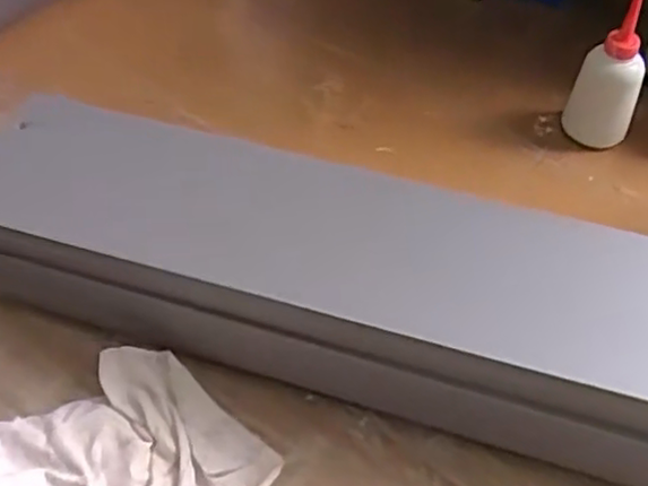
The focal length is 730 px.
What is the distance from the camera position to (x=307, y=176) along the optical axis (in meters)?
0.536

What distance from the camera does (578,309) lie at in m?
0.510

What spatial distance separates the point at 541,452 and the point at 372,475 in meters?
0.113

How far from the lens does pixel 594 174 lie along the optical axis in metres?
0.693

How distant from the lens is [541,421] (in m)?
0.464

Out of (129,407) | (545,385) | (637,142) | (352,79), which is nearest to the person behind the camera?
(545,385)

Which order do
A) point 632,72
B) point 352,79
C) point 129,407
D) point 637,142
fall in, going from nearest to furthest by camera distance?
point 129,407 < point 632,72 < point 637,142 < point 352,79

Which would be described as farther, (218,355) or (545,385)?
(218,355)

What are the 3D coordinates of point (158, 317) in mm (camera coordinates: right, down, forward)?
(-117, 52, 530)

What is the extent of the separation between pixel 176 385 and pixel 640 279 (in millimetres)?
327

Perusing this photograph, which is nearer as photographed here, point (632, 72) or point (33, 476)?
point (33, 476)

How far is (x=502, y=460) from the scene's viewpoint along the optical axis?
1.666 feet

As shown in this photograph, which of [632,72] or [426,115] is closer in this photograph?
[632,72]

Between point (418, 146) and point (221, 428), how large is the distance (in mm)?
349

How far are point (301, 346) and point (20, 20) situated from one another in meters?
0.561

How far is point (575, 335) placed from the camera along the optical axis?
20.24 inches

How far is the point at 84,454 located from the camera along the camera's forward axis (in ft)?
1.585

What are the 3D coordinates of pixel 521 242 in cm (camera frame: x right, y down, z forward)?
(13.9, -0.1, 51.2)

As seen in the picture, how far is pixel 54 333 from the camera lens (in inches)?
22.71

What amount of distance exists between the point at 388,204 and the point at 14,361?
0.303 meters

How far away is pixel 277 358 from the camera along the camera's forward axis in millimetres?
518

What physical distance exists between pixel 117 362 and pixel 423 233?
9.24 inches

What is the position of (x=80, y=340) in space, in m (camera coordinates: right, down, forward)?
(-0.185, 0.074, 0.570)
